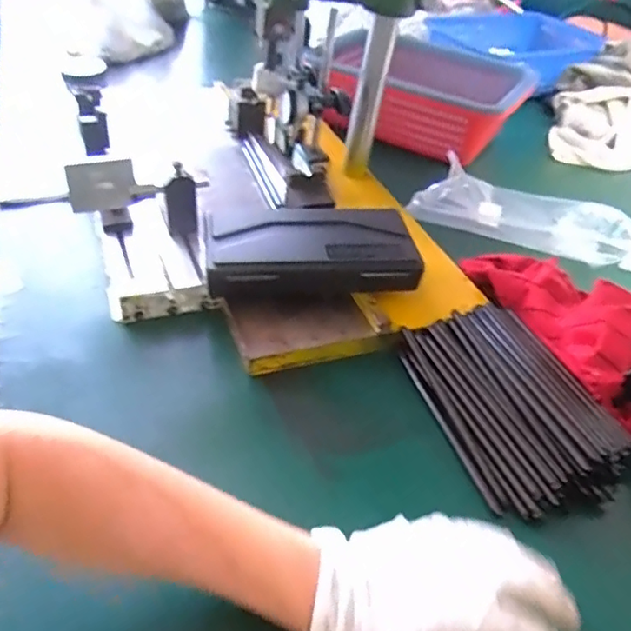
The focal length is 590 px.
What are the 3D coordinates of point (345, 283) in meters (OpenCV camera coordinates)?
(0.027, -0.029, 0.528)

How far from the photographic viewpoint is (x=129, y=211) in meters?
0.57

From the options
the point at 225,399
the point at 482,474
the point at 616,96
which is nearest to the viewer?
the point at 482,474

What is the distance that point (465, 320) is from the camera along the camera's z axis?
0.53 meters

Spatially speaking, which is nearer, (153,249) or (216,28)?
(153,249)

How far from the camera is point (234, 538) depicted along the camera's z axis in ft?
1.04

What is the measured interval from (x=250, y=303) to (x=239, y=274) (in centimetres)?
3.7

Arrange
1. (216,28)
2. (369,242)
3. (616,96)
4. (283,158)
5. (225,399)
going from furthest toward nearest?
(216,28) → (616,96) → (283,158) → (369,242) → (225,399)

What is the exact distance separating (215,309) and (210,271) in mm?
57

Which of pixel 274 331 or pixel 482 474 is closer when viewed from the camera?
pixel 482 474

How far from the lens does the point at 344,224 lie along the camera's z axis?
569 mm

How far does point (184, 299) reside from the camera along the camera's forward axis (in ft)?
1.74

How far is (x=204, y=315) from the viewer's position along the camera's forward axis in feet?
1.80

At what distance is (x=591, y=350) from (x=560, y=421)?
66 millimetres

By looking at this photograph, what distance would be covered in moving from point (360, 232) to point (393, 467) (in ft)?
0.76

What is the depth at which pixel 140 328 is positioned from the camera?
526 mm

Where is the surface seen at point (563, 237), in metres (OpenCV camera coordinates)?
(0.290, -0.091, 0.685)

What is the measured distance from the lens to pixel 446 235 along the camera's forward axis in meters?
0.72

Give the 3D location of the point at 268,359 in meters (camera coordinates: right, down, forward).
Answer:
(-0.040, 0.037, 0.492)

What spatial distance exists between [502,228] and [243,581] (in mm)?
538

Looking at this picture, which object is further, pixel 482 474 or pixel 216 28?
pixel 216 28

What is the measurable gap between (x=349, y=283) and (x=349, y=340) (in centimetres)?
5.2

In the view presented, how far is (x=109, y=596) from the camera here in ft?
1.14
